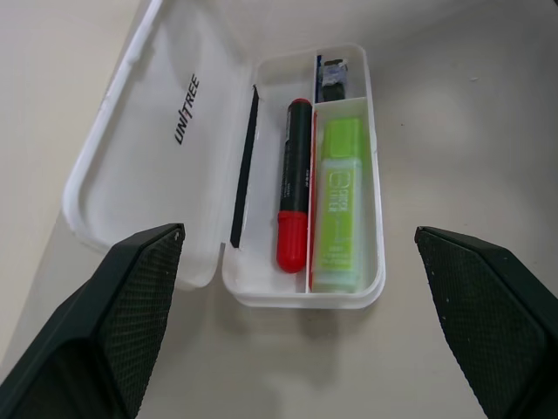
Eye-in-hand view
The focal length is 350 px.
### The red marker near 295,183 width?
Roughly 1.7 cm

